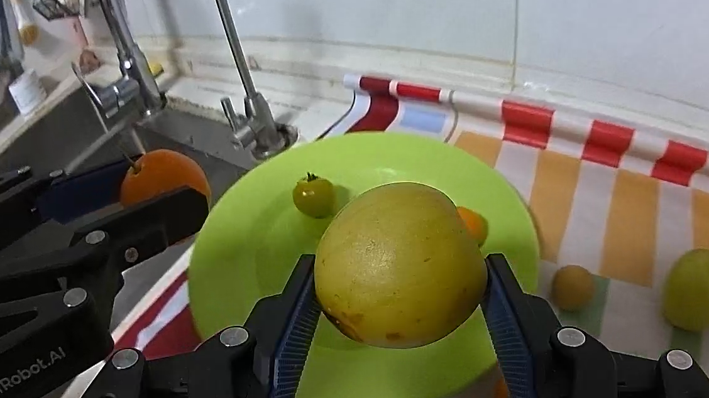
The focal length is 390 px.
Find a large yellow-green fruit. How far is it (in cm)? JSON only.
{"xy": [401, 264], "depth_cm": 9.4}
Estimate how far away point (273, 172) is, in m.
0.28
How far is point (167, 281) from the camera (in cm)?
23.7
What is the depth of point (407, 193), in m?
0.11
